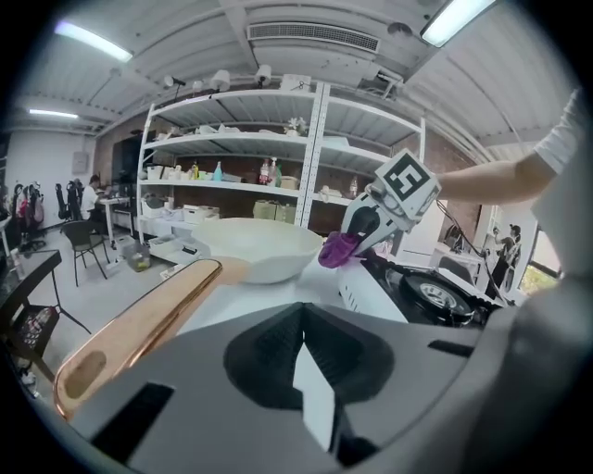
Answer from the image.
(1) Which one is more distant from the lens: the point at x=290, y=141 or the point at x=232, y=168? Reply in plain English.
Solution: It's the point at x=232, y=168.
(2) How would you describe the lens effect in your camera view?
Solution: Wide fisheye distortion with dark corners.
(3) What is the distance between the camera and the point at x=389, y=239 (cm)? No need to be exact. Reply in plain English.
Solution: That's 123 cm.
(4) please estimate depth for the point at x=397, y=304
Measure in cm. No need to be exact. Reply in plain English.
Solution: It's about 14 cm away.
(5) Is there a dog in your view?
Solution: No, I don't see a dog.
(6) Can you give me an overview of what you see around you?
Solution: I'm in a workshop-like room with tall white shelves holding bottles, boxes and other items. In front of me is a pale pan with a wood-toned handle, and to the right a second gripper with a square black-and-white marker is by something purple. There are chairs and a few people further back.
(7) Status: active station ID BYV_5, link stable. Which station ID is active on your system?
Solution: BYV_5
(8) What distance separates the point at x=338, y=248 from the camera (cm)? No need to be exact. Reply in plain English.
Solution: Looks like 23 cm.
